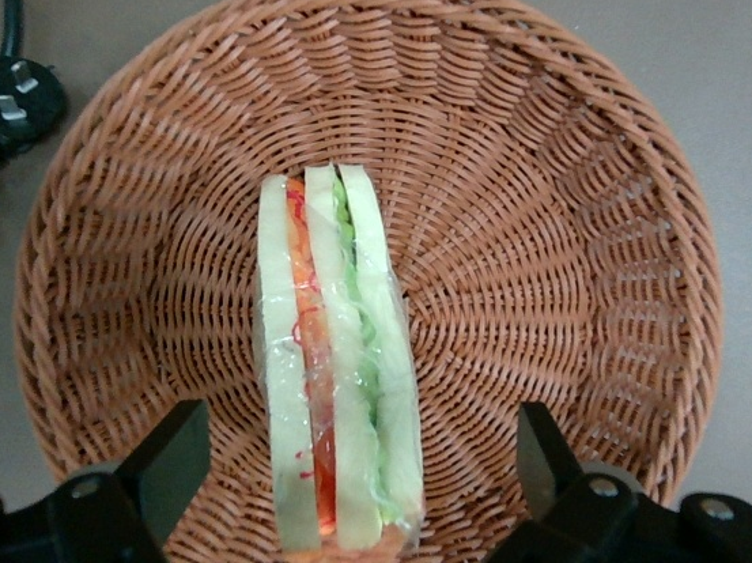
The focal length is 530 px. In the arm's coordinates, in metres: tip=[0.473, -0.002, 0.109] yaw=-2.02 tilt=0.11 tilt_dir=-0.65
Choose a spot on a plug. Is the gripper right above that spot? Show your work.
Plug: pixel (10, 116)
Where the gripper would land: (367, 412)
Offset right in the picture ≈ -0.160 m
Offset up in the picture ≈ 0.106 m
Picture right, in the arm's axes = (cos(yaw), sin(yaw)) = (cos(-2.02), sin(-2.02)) = (-0.434, -0.901)
Picture up, in the arm's axes = (-sin(yaw), cos(yaw)) = (0.901, -0.434)
Move = offset right × picture right + offset up × picture up = -0.160 × (-0.434, -0.901) + 0.106 × (0.901, -0.434) = (0.165, 0.098) m
New position = tip + move = (0.473, -0.002) + (0.165, 0.098) = (0.638, 0.096) m
Length of the move = √(0.165² + 0.098²) = 0.192 m
Lined up (within 0.02 m)? 0.192 ≥ 0.02, so no
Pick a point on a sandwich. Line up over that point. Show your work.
Sandwich: pixel (336, 359)
Where the gripper would land: (367, 412)
Offset right in the picture ≈ -0.010 m
Offset up in the picture ≈ 0.014 m
Picture right, in the arm's axes = (cos(yaw), sin(yaw)) = (cos(-2.02), sin(-2.02)) = (-0.434, -0.901)
Picture up, in the arm's axes = (-sin(yaw), cos(yaw)) = (0.901, -0.434)
Move = offset right × picture right + offset up × picture up = -0.010 × (-0.434, -0.901) + 0.014 × (0.901, -0.434) = (0.017, 0.003) m
New position = tip + move = (0.473, -0.002) + (0.017, 0.003) = (0.490, 0.001) m
Length of the move = √(0.017² + 0.003²) = 0.017 m
Lined up already (within 0.02 m)? 0.017 < 0.02, so yes
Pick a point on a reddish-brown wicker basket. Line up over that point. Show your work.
Reddish-brown wicker basket: pixel (554, 184)
Where the gripper would land: (367, 412)
Offset right in the picture ≈ 0.087 m
Offset up in the picture ≈ 0.074 m
Picture right, in the arm's axes = (cos(yaw), sin(yaw)) = (cos(-2.02), sin(-2.02)) = (-0.434, -0.901)
Picture up, in the arm's axes = (-sin(yaw), cos(yaw)) = (0.901, -0.434)
Move = offset right × picture right + offset up × picture up = 0.087 × (-0.434, -0.901) + 0.074 × (0.901, -0.434) = (0.029, -0.111) m
New position = tip + move = (0.473, -0.002) + (0.029, -0.111) = (0.502, -0.113) m
Length of the move = √(0.029² + (-0.111)²) = 0.115 m
Lined up already (within 0.02 m)? 0.115 ≥ 0.02, so no
